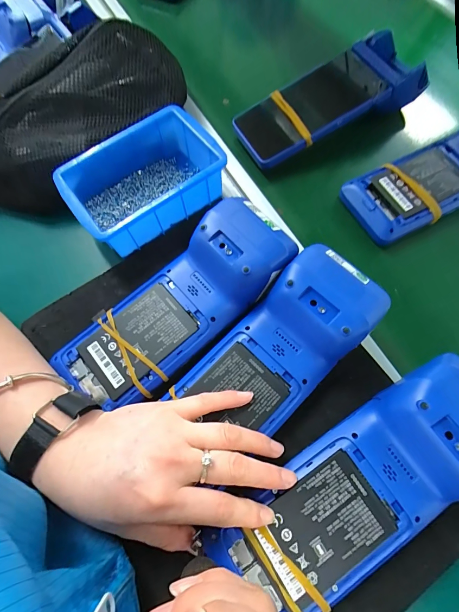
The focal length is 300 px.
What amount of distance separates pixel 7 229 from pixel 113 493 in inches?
12.01

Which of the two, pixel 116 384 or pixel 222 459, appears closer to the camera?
pixel 222 459

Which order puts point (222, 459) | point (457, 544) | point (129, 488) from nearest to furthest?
point (129, 488)
point (222, 459)
point (457, 544)

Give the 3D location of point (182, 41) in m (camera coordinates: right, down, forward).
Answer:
(-0.097, -0.539, 0.616)

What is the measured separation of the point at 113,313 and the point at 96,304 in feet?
0.112

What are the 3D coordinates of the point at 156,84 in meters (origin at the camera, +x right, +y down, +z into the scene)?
(-0.083, -0.251, 0.344)

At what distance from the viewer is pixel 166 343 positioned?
25.4cm

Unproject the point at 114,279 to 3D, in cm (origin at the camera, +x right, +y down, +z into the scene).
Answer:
(-11.3, -2.6, 29.7)

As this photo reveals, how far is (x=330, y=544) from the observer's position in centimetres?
20.1

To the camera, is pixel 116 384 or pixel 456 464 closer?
pixel 456 464

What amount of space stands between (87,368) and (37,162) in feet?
0.678

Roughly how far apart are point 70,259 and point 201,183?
6.16 inches

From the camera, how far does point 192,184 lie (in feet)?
0.932

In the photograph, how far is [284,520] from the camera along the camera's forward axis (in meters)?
0.207

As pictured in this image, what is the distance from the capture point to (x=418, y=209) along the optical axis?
0.306m

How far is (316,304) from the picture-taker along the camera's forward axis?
9.14 inches

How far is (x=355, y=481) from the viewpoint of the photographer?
0.213 meters

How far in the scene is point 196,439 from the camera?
200 millimetres

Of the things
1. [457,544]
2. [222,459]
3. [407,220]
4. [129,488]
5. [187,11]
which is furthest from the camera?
[187,11]

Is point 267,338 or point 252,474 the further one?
point 267,338

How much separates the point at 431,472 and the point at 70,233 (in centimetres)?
38.2

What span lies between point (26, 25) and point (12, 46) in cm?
2.9

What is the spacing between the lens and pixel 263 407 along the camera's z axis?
23.2 centimetres
